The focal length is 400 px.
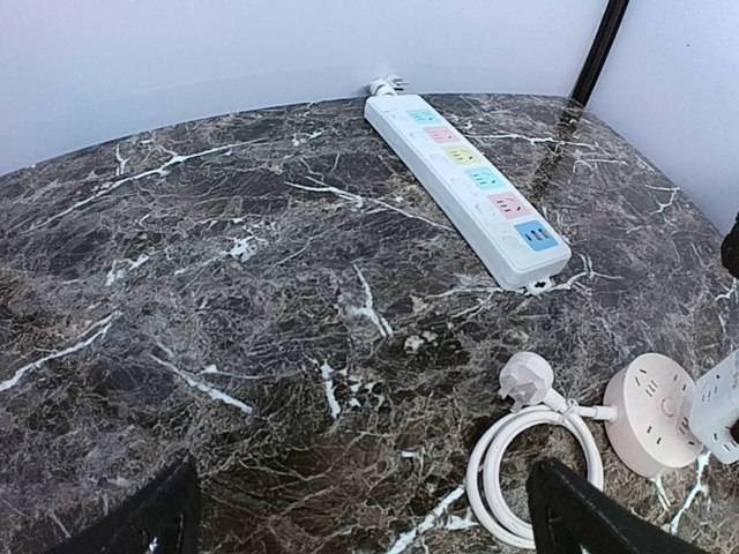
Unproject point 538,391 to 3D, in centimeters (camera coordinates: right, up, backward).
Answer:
(11.7, -7.4, -23.5)

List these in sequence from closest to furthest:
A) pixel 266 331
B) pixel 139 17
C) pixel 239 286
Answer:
1. pixel 266 331
2. pixel 239 286
3. pixel 139 17

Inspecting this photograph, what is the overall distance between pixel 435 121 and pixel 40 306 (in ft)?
1.494

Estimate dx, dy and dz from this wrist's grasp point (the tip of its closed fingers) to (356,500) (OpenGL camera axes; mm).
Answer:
(-5, -78, -118)

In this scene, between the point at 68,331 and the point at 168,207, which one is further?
the point at 168,207

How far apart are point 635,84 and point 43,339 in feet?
3.286

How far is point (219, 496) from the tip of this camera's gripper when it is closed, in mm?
157

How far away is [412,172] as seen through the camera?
41.0 centimetres

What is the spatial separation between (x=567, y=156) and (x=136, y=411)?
0.594 meters

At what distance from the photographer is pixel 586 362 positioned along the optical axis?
0.288 metres

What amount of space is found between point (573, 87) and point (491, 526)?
866 millimetres

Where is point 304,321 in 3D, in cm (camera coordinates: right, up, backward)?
(-4.1, -3.1, -28.6)

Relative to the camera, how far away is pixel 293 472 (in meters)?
0.217

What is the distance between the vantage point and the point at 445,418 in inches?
9.85

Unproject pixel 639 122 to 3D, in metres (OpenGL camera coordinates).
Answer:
(0.575, 0.321, -0.634)

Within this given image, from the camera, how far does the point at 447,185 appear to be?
363 mm

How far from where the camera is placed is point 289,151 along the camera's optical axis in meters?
0.419

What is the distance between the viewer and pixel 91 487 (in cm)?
18.6

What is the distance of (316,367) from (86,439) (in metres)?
0.170

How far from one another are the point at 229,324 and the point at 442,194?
229 millimetres

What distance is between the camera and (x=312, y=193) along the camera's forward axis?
37.7 cm

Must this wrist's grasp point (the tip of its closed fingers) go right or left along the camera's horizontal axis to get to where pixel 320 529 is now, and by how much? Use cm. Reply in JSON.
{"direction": "left", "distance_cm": 2.5}

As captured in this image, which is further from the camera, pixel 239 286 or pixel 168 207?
pixel 168 207

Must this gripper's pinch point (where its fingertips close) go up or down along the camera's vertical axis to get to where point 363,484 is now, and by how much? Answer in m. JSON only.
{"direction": "down", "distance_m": 0.070}

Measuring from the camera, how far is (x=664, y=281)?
0.368 metres

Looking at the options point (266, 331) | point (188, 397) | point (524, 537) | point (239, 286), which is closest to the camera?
point (524, 537)
